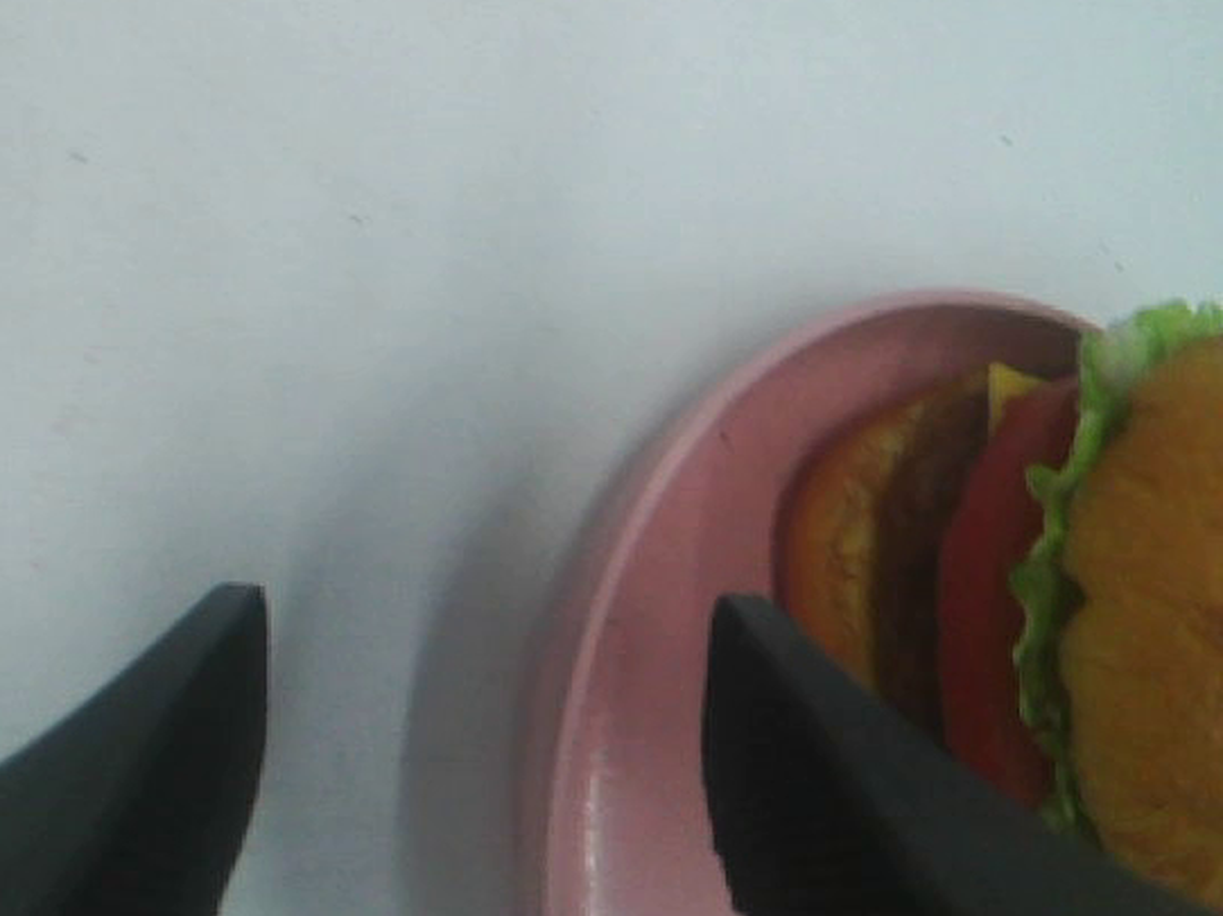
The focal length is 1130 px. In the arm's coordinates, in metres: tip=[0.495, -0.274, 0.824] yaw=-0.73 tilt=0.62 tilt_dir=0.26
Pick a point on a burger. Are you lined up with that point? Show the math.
Burger: pixel (1000, 552)
Where the gripper would land if lowered vertically: (340, 628)
Error right in the image ≈ 0.084 m
Error up in the image ≈ 0.013 m
Image right, in the arm's axes = (cos(yaw), sin(yaw)) = (cos(-0.73), sin(-0.73)) = (0.745, -0.667)
Image up, in the arm's axes = (-sin(yaw), cos(yaw)) = (0.667, 0.745)
Move = error right × image right + error up × image up = 0.084 × (0.745, -0.667) + 0.013 × (0.667, 0.745) = (0.071, -0.046) m
Target = tip + move = (0.495, -0.274) + (0.071, -0.046) = (0.566, -0.320) m
Distance to move = √(0.071² + (-0.046)²) = 0.085 m
Lined up (within 0.02 m)? 0.085 ≥ 0.02, so no
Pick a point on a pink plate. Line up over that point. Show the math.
Pink plate: pixel (622, 883)
Where the gripper would land if lowered vertically: (340, 628)
Error right in the image ≈ 0.045 m
Error up in the image ≈ -0.040 m
Image right, in the arm's axes = (cos(yaw), sin(yaw)) = (cos(-0.73), sin(-0.73)) = (0.745, -0.667)
Image up, in the arm's axes = (-sin(yaw), cos(yaw)) = (0.667, 0.745)
Move = error right × image right + error up × image up = 0.045 × (0.745, -0.667) + (-0.040) × (0.667, 0.745) = (0.007, -0.060) m
Target = tip + move = (0.495, -0.274) + (0.007, -0.060) = (0.502, -0.334) m
Distance to move = √(0.007² + (-0.060)²) = 0.060 m
Lined up to begin with (within 0.02 m)? 0.060 ≥ 0.02, so no
